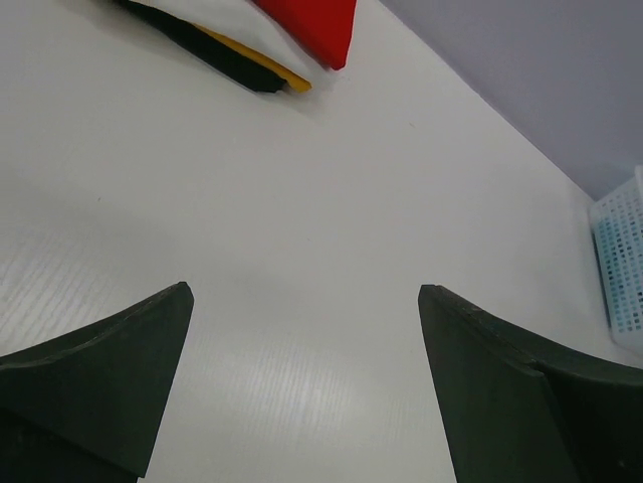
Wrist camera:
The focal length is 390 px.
depth of the point at <12, 378> - 6.6 cm
the point at <444, 227>/the point at <66, 93> farther from lens - The point at <444, 227>
camera depth of the point at <58, 90> - 28.9 cm
point-to-point distance the point at <76, 34>–the point at <66, 93> - 5.7 cm
